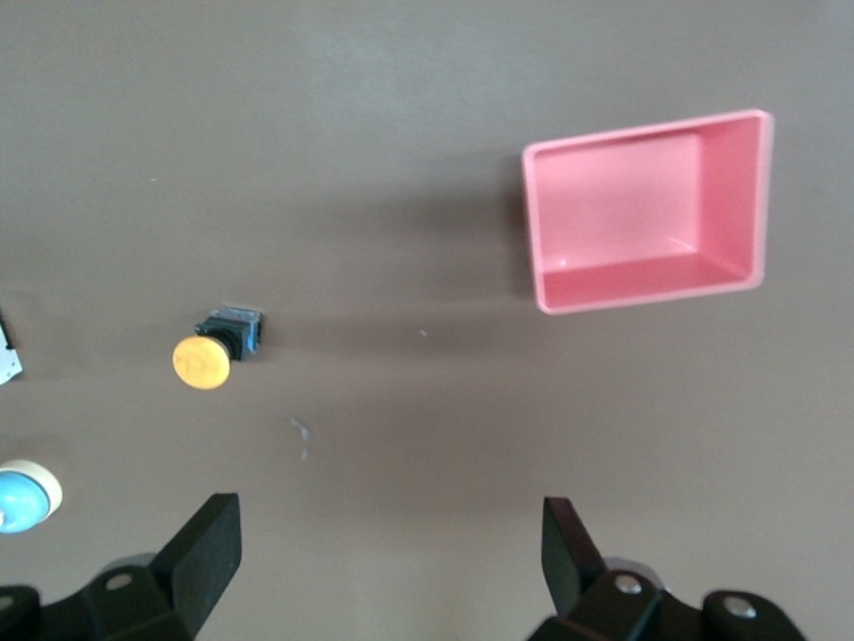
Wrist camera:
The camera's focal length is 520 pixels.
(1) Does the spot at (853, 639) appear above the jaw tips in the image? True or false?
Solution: False.
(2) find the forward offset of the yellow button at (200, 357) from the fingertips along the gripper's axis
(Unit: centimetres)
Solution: Around 19.1 centimetres.
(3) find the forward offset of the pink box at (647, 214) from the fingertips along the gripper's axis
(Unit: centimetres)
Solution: Around 23.9 centimetres.
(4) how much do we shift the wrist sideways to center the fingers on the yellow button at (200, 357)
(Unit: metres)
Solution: 0.144 metres left.
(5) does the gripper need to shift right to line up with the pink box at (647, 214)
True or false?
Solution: True.
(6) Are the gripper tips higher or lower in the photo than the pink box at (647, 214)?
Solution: Lower.
